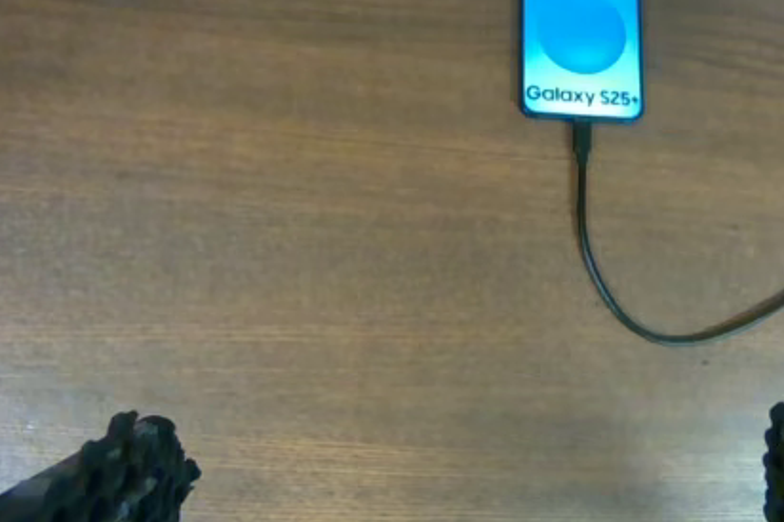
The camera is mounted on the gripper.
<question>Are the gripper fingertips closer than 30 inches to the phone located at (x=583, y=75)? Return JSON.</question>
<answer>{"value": true}</answer>
